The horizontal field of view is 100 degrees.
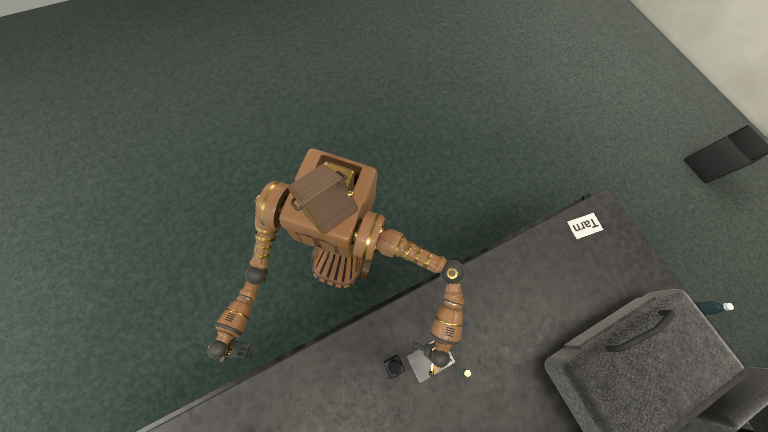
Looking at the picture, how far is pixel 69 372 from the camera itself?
219.6 centimetres

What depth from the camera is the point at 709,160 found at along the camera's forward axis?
9.725 feet

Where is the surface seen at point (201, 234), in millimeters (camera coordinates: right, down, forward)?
(-1463, 148, 2578)

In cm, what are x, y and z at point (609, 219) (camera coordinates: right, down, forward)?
(144.3, 2.2, 205.8)

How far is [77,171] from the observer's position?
268.3 centimetres

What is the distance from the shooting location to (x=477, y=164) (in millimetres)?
2977

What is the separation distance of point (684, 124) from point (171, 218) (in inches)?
195.27

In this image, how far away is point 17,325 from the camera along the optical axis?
227.0 centimetres

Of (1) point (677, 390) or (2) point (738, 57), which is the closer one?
(1) point (677, 390)

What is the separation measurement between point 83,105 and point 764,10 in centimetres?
630.5

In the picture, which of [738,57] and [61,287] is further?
[738,57]

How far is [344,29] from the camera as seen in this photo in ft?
11.228

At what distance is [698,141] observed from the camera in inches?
127.93

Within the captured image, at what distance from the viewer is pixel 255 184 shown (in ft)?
9.040

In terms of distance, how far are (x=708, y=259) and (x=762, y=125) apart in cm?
176.2

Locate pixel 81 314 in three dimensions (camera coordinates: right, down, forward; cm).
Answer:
(-218.4, 71.1, 232.2)

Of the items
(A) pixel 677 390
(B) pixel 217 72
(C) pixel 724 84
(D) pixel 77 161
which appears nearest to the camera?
(A) pixel 677 390

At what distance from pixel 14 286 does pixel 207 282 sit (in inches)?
53.49

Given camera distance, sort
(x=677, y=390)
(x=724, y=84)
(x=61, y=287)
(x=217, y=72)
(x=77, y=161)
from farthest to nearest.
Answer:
1. (x=724, y=84)
2. (x=217, y=72)
3. (x=77, y=161)
4. (x=61, y=287)
5. (x=677, y=390)

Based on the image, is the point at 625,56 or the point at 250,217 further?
the point at 625,56

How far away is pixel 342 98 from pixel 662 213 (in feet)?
10.360

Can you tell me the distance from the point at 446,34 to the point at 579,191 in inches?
84.52

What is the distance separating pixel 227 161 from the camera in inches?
110.61
